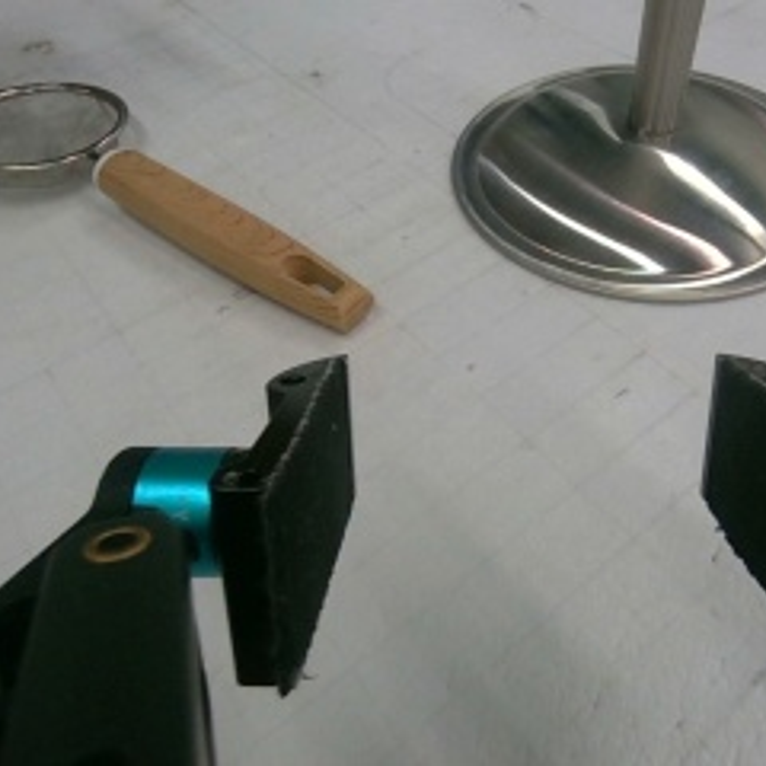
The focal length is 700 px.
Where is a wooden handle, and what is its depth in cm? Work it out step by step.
Pixel: (250, 250)
Endpoints: (217, 265), (247, 213)
Size in pixels = √((247 - 217)² + (265 - 213)²) = 60 px
Real size ≈ 2.0 cm
Distance = focal length × real size / size in pixels = 700 × 2.0 / 60 = 23.3 cm
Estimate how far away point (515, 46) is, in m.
0.331
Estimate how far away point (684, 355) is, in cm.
20.5
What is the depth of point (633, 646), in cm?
15.4
